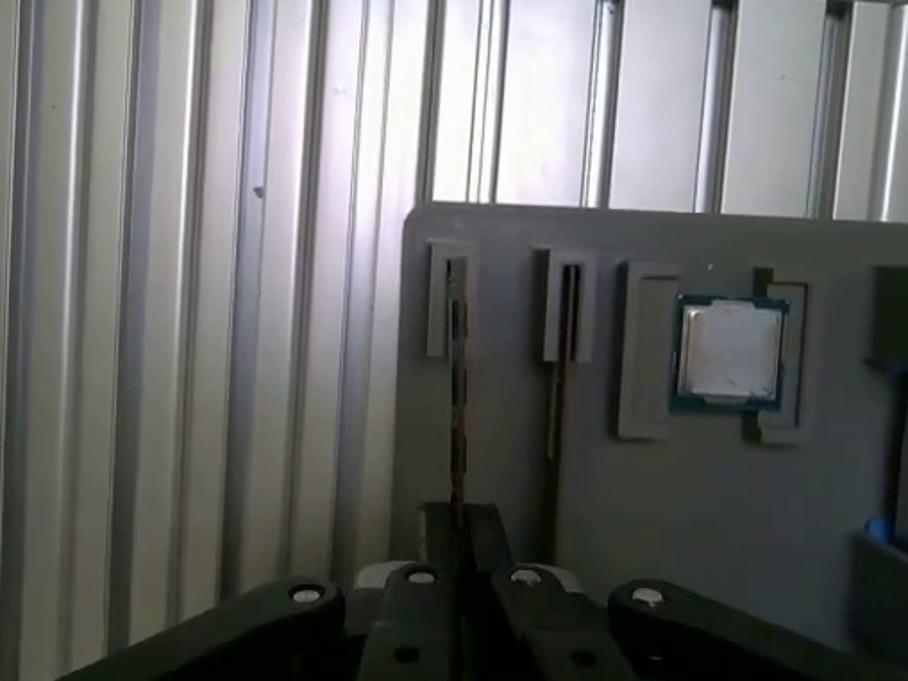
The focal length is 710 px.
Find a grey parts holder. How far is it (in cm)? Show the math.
Position in the image: (739, 504)
Opposite edges: (399, 406), (897, 436)
Size in pixels = √((897 - 399)² + (436 - 406)²) = 499 px
True size ≈ 17.0 cm
Distance = focal length × true size / size in pixels = 710 × 17.0 / 499 = 24.2 cm
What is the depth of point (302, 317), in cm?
24.5
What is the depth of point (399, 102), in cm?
24.1
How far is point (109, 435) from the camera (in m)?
0.247
